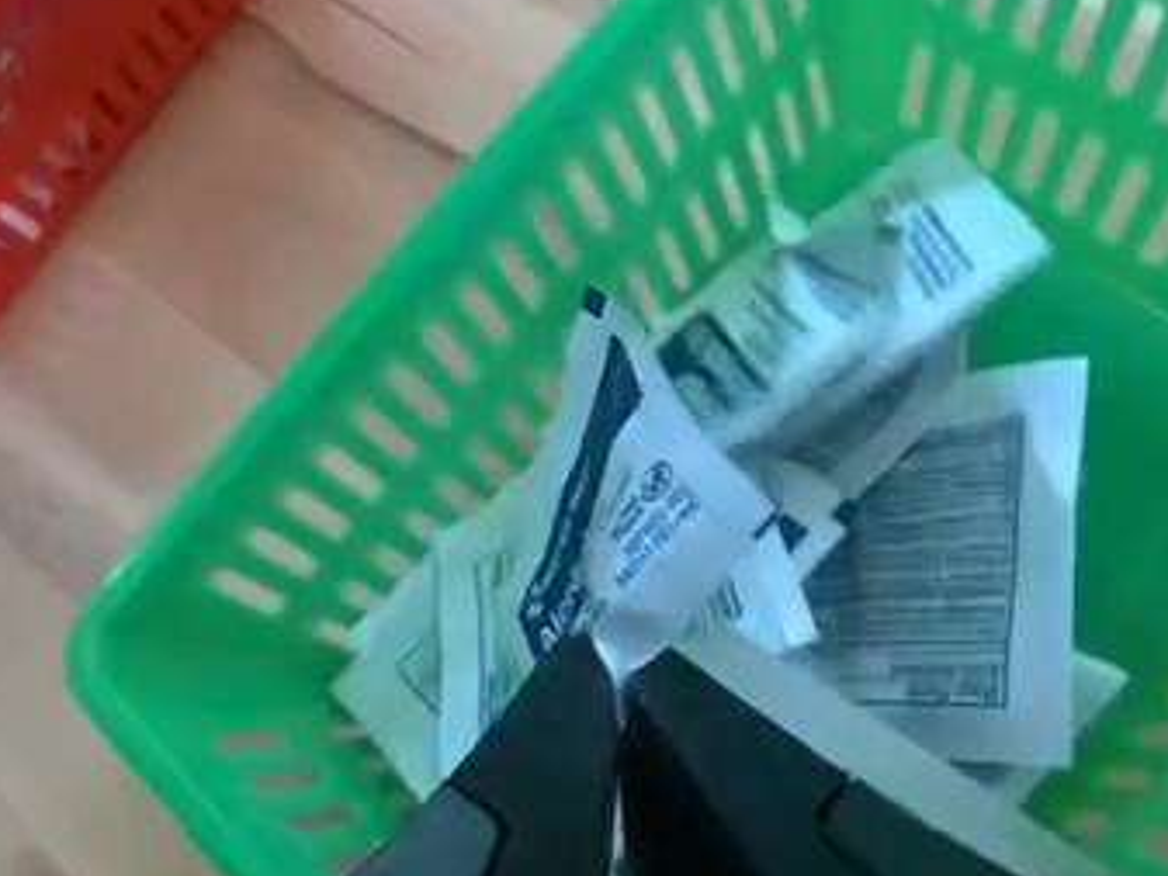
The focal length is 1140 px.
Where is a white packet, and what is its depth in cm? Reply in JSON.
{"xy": [944, 583], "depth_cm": 13.0}
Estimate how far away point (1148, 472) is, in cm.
16.0
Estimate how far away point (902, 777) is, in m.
0.12
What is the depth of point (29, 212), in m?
0.22
